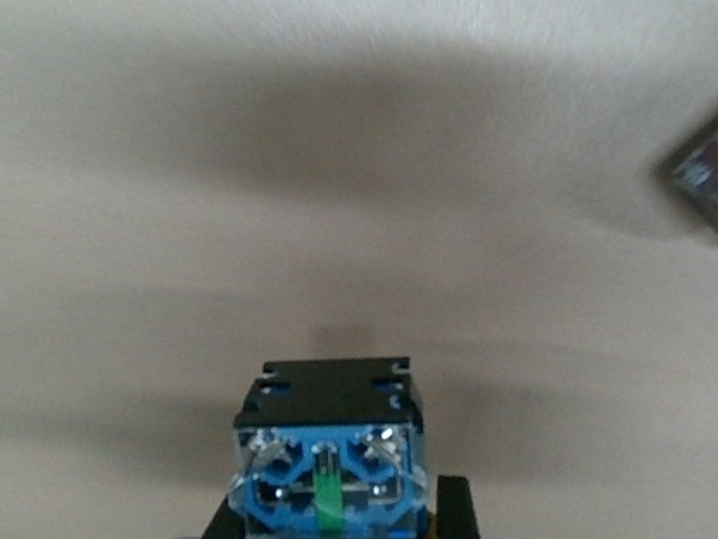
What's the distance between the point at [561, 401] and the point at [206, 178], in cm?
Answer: Approximately 11.2 centimeters.
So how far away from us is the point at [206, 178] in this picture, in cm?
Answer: Approximately 16.8 centimeters.
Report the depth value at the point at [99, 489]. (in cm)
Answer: Approximately 19.9 centimeters.
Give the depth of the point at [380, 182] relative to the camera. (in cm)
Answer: Approximately 16.6 centimeters.
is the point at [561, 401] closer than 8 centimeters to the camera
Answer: Nope.
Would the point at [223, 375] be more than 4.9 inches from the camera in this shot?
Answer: Yep.
